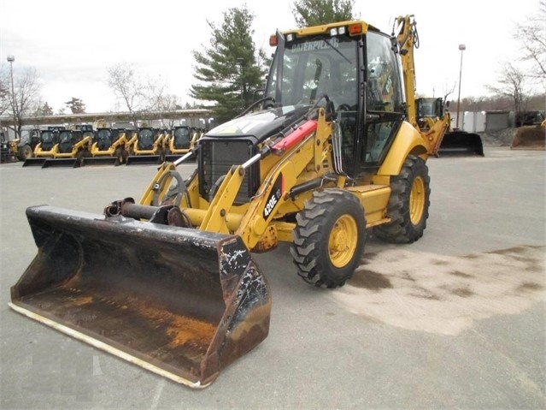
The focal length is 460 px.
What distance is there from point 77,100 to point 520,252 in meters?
84.5

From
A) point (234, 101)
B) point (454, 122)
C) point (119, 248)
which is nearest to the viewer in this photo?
point (119, 248)

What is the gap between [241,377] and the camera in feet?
10.3

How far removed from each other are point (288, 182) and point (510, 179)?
1071 centimetres

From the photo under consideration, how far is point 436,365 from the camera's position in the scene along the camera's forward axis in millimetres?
3250

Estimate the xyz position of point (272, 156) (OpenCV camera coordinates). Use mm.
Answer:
(-9, -488, 4617)

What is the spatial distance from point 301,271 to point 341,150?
5.87 ft

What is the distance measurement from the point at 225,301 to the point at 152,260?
1.12 metres

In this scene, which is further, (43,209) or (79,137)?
(79,137)

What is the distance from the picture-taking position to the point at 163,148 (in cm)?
2298

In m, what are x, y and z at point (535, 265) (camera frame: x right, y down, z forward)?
(3.11, 0.72, 5.45)

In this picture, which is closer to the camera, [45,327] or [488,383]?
[488,383]

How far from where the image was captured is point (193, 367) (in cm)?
305

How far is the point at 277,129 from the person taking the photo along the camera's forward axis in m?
4.71

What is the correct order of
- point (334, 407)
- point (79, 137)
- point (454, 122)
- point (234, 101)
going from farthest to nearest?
point (454, 122)
point (234, 101)
point (79, 137)
point (334, 407)

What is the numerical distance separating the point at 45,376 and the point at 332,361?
202cm

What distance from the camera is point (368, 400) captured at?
114 inches

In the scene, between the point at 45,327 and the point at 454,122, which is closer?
the point at 45,327

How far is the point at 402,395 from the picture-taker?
291cm

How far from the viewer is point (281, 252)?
241 inches

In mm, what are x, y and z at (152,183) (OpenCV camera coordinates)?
(-1286, -228, 4918)

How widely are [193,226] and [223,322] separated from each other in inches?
61.1

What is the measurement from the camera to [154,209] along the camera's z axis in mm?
4023
